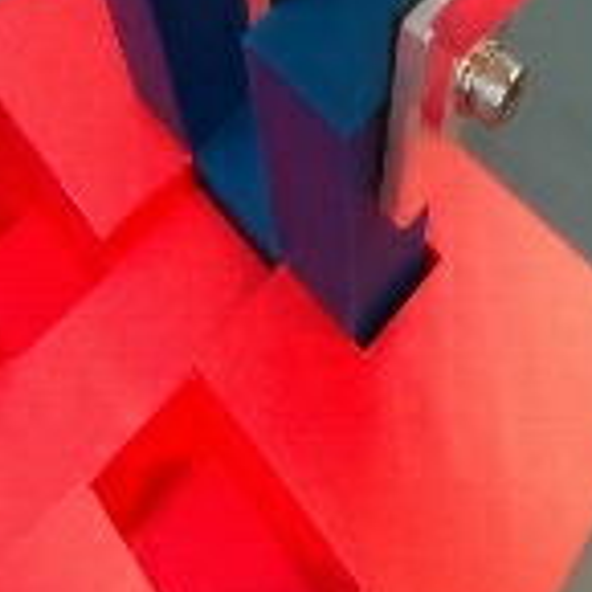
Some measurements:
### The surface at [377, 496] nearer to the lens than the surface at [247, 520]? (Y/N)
Y

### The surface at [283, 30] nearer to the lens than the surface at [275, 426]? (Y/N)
Y

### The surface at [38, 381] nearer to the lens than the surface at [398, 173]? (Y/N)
N

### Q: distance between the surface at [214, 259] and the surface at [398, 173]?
81 mm

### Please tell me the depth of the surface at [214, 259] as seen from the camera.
196 mm

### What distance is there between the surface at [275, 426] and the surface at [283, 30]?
74 mm

